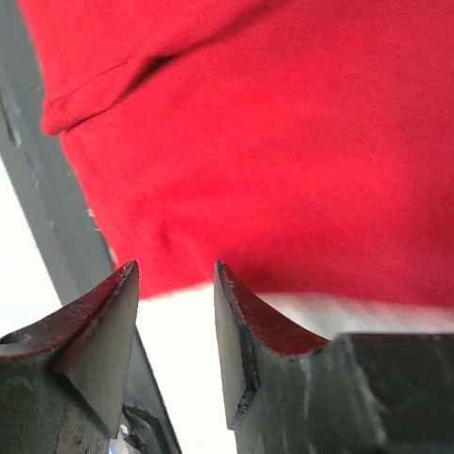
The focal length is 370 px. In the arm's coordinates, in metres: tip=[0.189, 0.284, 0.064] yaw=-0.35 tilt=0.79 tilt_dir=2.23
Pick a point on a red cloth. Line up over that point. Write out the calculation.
Red cloth: pixel (295, 141)
Spot straight below the gripper: (234, 233)
Offset right in the image ≈ 0.025 m
Offset up in the image ≈ 0.048 m
Image right, in the arm's axes = (cos(yaw), sin(yaw)) = (cos(-0.35), sin(-0.35)) = (0.939, -0.343)
Image up, in the arm's axes = (-sin(yaw), cos(yaw)) = (0.343, 0.939)
Move = offset right · image right + offset up · image up = 0.025 · (0.939, -0.343) + 0.048 · (0.343, 0.939) = (0.040, 0.036) m
New position = tip + move = (0.189, 0.284) + (0.040, 0.036) = (0.229, 0.320) m
Length of the move = √(0.040² + 0.036²) = 0.054 m
Lined up to begin with (within 0.02 m)? 0.054 ≥ 0.02, so no
